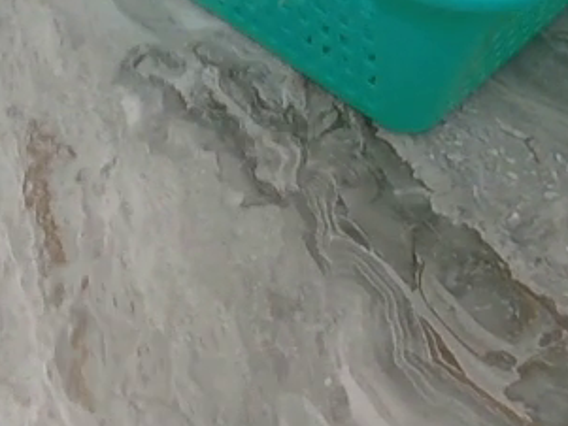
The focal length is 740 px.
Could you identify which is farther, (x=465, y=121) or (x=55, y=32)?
(x=55, y=32)

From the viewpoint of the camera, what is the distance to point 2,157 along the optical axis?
0.931ft

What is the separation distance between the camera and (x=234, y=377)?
0.236m

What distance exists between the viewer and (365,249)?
265mm

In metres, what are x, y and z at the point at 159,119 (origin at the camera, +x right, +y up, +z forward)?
(-0.051, 0.038, 0.297)

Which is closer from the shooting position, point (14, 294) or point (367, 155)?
point (14, 294)

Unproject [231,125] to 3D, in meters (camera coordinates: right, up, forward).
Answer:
(-0.021, 0.036, 0.297)

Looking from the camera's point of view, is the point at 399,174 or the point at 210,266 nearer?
the point at 210,266

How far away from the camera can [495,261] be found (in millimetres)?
264

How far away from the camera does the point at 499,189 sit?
0.282 meters

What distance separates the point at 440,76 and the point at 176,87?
0.116 m

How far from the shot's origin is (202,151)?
0.289 metres

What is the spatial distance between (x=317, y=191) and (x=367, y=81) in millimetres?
45

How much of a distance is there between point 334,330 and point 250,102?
10.7 centimetres

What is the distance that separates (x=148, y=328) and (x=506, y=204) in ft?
0.454

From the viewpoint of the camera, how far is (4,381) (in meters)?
0.233

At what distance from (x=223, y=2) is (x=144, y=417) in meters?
0.175

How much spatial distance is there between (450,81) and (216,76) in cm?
10.6

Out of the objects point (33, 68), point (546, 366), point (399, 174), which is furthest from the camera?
point (33, 68)

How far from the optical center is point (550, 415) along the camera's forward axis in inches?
9.16

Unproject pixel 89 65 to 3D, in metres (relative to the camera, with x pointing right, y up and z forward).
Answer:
(-0.085, 0.064, 0.314)

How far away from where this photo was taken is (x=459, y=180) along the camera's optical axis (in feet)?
0.933

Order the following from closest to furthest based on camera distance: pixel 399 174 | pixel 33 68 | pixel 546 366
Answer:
pixel 546 366 → pixel 399 174 → pixel 33 68
